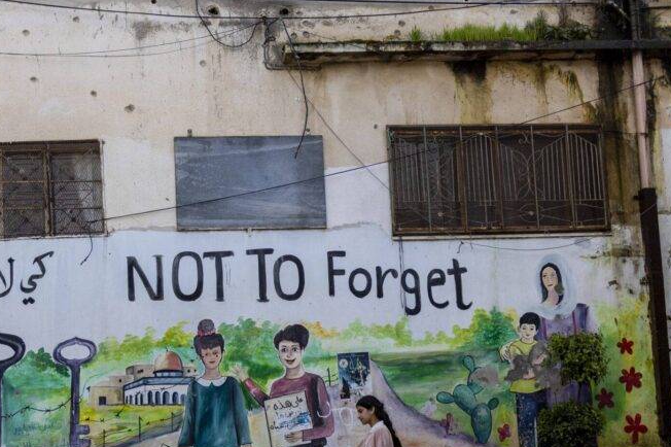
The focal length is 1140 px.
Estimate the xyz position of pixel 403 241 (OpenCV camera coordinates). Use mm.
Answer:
(687, 183, 11657)

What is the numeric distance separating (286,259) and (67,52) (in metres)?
3.00

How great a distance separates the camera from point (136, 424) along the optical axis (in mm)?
10846

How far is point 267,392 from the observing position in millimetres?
11181

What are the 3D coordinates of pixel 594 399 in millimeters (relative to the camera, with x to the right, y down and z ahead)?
(2638, 1799, 11954)

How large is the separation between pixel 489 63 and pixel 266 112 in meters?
2.42

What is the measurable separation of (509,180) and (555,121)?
802mm

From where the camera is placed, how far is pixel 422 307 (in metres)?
11.6

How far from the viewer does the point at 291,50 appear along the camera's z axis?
11.4 metres

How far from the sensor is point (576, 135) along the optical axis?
12.2 metres

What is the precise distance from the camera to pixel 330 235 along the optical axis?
37.7ft

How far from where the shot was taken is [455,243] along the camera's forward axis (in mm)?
11784

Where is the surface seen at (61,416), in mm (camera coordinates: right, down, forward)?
(-2618, 1847, 10704)

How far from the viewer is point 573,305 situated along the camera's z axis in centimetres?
1200

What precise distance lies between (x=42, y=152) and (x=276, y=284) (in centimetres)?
265

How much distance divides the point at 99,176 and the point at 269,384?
2644 millimetres

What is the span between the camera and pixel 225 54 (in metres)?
11.5

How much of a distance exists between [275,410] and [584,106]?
14.9ft
